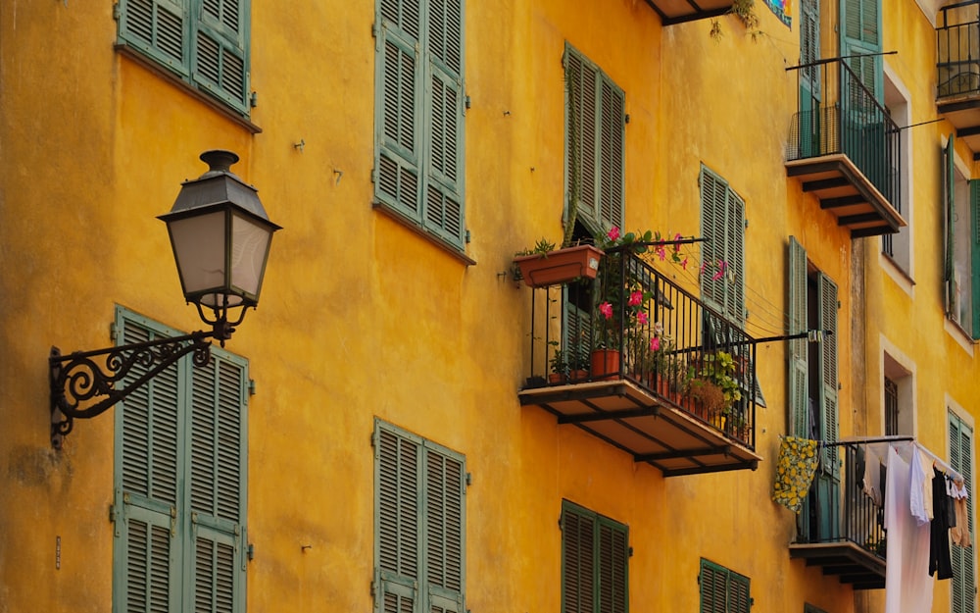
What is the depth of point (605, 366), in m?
15.062
